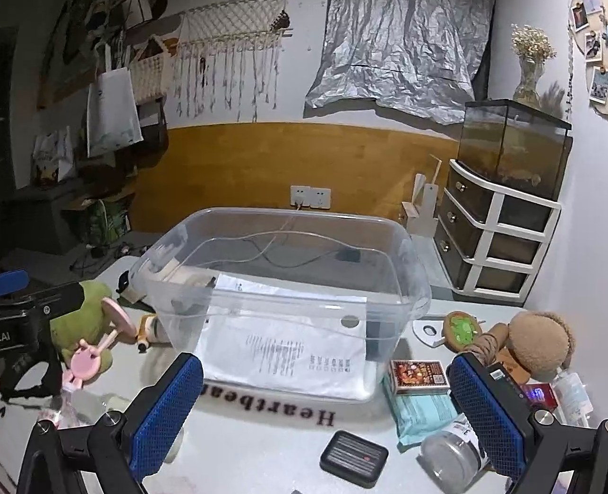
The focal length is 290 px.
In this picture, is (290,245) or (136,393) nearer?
(136,393)

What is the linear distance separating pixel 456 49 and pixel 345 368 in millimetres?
1125

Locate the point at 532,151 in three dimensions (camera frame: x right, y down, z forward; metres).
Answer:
(0.493, -0.227, 0.471)

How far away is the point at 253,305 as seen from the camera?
295 mm

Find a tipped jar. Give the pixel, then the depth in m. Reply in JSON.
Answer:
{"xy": [453, 459], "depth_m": 0.236}

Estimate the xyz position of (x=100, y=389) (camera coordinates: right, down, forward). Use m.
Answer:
(-0.363, 0.235, 0.372)

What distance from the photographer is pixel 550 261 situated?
52.3cm

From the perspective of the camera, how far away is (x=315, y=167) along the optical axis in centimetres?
115.3

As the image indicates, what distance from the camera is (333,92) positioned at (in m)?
1.025

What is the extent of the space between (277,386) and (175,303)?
0.187 m

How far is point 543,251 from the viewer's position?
0.540m

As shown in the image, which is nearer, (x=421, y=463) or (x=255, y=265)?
(x=421, y=463)

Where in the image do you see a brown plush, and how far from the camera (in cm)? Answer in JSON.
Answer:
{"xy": [537, 343], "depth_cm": 38.5}

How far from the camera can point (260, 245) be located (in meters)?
0.554

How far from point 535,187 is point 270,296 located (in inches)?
24.68

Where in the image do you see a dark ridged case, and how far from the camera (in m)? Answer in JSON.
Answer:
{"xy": [354, 458], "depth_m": 0.289}

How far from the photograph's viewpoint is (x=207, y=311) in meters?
0.332

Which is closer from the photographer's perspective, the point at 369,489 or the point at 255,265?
the point at 369,489

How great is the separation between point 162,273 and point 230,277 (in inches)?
6.03

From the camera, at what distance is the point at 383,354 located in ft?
1.090
